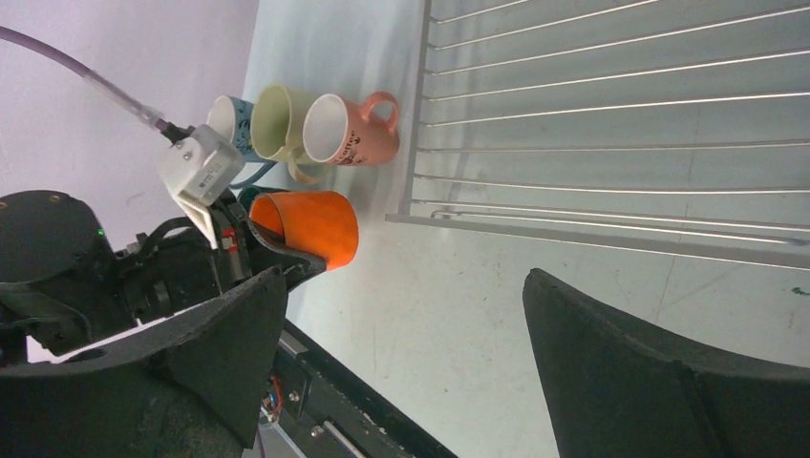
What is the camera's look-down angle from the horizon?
49°

